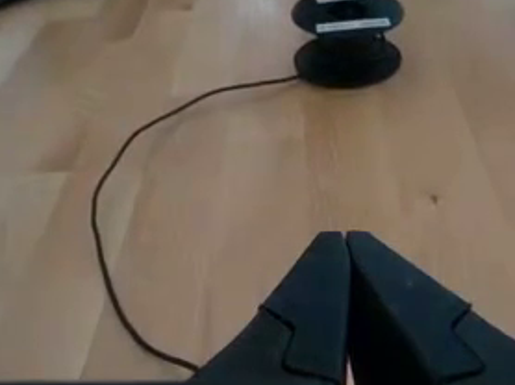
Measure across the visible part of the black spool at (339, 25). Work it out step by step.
Real span ≈ 5.7 cm
Edges: (297, 25), (397, 25)
Span in pixels = 397 - 297 = 100 px
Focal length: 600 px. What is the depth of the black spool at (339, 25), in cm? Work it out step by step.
Depth = focal length × real span / span in pixels = 600 × 5.7 / 100 = 34.2 cm
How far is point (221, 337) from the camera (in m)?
0.23
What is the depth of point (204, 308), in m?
0.24
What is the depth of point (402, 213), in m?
0.27
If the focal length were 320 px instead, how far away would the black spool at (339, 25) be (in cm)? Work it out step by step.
Depth = focal length × real span / span in pixels = 320 × 5.7 / 100 = 18.2 cm
